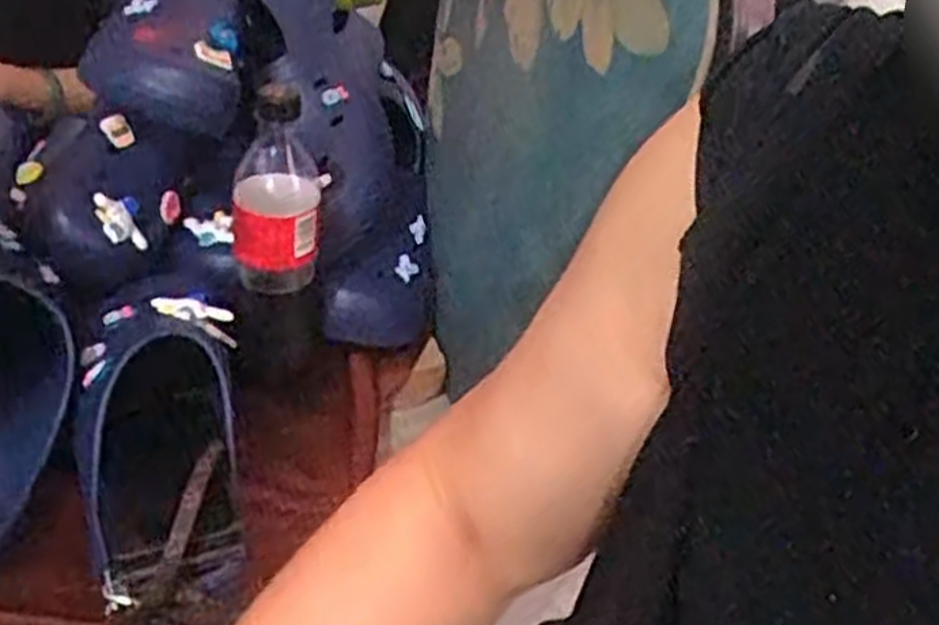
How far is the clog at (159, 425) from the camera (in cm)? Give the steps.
Edges: (167, 278), (185, 607)
Real span ~ 21.9 cm
Apparent span = sqrt((185 - 167)**2 + (607 - 278)**2) = 329 px
Focal length ~ 970 px
Distance = focal length * real span / apparent span = 970 * 21.9 / 329 = 64.6 cm
